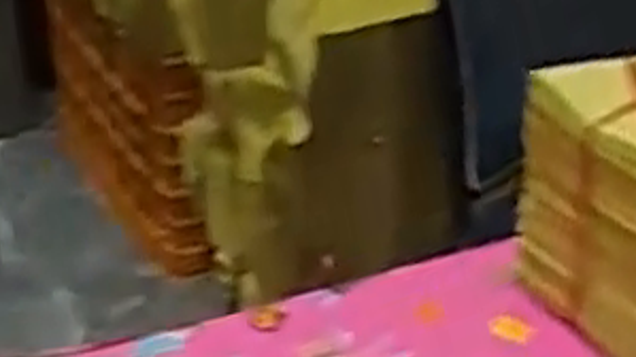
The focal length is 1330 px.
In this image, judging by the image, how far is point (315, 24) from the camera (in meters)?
1.52

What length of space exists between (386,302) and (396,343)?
1.21 inches

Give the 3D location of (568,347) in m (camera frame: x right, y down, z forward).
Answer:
(0.137, 0.092, 0.727)

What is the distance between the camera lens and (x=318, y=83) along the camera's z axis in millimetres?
1520

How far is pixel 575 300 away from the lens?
0.73m

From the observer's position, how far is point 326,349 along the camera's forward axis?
737mm

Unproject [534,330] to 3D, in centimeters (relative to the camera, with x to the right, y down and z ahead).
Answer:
(12.0, 8.4, 73.8)

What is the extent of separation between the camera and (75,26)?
212.8 cm

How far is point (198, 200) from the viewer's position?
1902 millimetres

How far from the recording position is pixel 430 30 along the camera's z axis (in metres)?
1.47

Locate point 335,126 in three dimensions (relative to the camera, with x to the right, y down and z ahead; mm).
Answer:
(19, -60, 1542)

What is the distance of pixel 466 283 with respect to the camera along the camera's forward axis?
0.77 meters

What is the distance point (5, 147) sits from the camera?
2.36 metres
